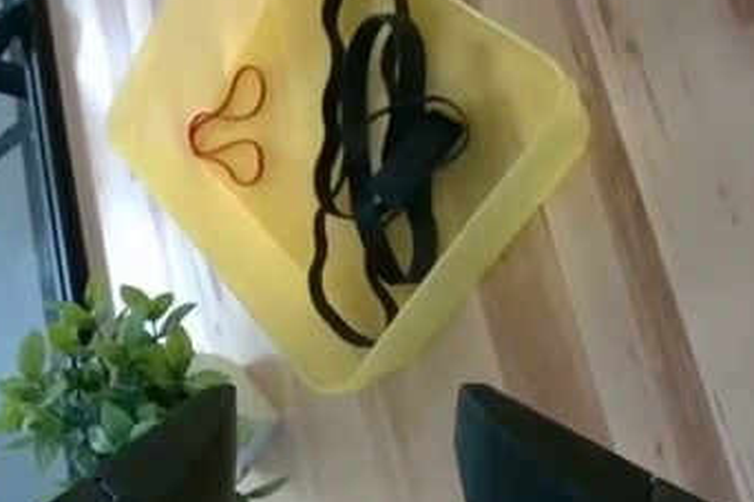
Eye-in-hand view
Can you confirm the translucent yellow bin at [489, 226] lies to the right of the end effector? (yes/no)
Yes

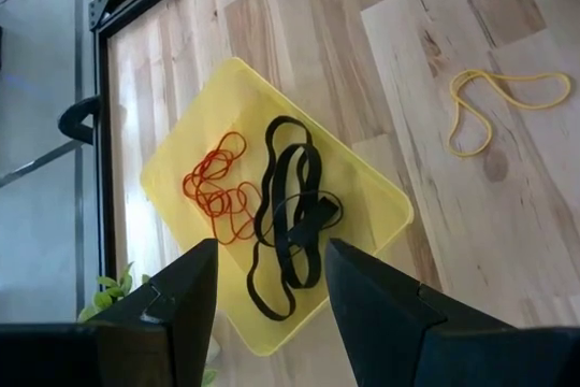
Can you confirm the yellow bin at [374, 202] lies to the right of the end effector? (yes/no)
Yes

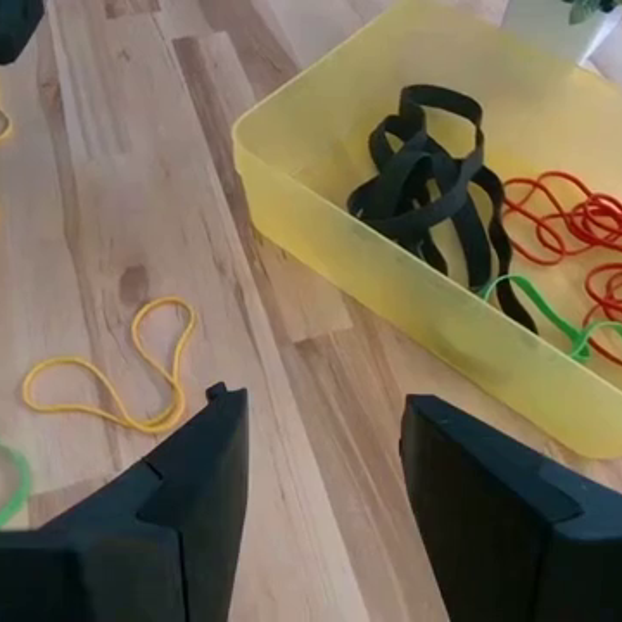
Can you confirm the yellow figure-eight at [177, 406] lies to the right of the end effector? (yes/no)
No

